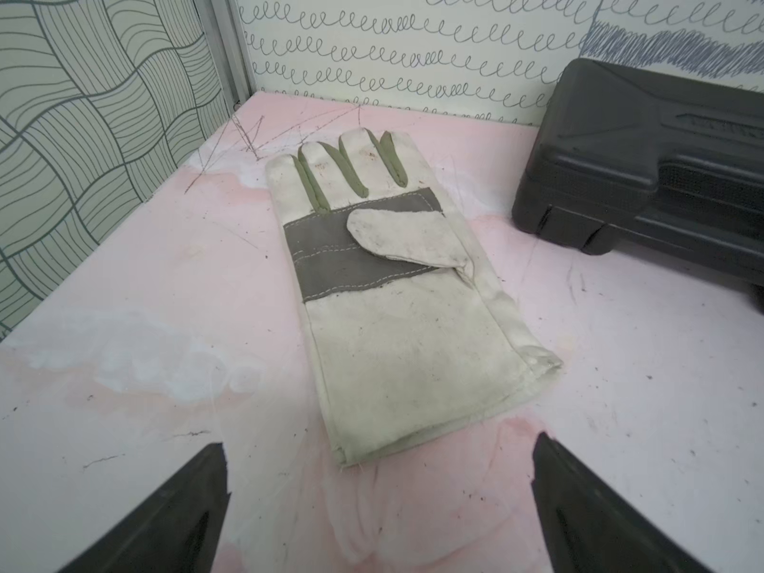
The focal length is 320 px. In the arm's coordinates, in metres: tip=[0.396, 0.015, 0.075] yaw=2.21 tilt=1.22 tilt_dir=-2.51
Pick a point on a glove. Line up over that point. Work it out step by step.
Glove: pixel (428, 355)
Where the gripper would land: (378, 504)
Gap right in the image ≈ 0.027 m
Gap up in the image ≈ 0.063 m
Image right, in the arm's axes = (cos(yaw), sin(yaw)) = (cos(2.21), sin(2.21)) = (-0.597, 0.803)
Image up, in the arm's axes = (-sin(yaw), cos(yaw)) = (-0.803, -0.597)
Move = gap right · image right + gap up · image up = 0.027 · (-0.597, 0.803) + 0.063 · (-0.803, -0.597) = (-0.067, -0.016) m
New position = tip + move = (0.396, 0.015) + (-0.067, -0.016) = (0.329, -0.001) m
Length of the move = √((-0.067)² + (-0.016)²) = 0.069 m
Lined up already (within 0.02 m)? 0.069 ≥ 0.02, so no
